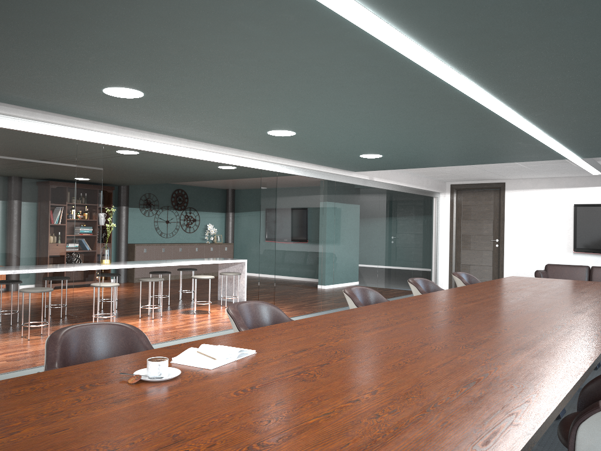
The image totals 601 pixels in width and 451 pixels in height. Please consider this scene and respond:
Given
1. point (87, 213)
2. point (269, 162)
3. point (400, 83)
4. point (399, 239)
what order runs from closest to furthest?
point (400, 83), point (87, 213), point (269, 162), point (399, 239)

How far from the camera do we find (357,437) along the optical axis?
1.20 meters

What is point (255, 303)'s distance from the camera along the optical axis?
304 centimetres

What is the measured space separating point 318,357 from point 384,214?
6.63 meters

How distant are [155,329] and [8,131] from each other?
2.97 m

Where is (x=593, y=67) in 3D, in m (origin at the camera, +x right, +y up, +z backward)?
(1.48, 0.80, -2.63)

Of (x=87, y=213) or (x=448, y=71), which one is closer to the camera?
(x=448, y=71)

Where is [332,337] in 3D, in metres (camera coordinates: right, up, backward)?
(0.14, -0.50, -2.31)

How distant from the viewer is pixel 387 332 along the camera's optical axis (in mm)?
2474

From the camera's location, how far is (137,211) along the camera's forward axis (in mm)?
11527

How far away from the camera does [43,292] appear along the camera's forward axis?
13.2 ft

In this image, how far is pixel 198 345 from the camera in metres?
2.10

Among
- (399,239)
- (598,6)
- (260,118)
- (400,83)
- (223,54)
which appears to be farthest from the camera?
(399,239)

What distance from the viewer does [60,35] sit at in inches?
92.0

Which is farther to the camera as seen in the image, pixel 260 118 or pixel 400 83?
pixel 260 118

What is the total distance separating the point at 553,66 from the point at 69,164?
351cm

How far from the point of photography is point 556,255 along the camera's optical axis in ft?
29.6

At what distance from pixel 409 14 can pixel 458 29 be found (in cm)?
27

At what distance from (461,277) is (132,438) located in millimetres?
4803

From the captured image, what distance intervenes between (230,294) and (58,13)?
6.67 meters

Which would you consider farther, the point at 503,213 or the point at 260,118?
the point at 503,213

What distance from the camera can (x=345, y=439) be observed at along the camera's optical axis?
118cm

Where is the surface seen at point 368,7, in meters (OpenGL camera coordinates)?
(0.26, 0.83, -1.98)
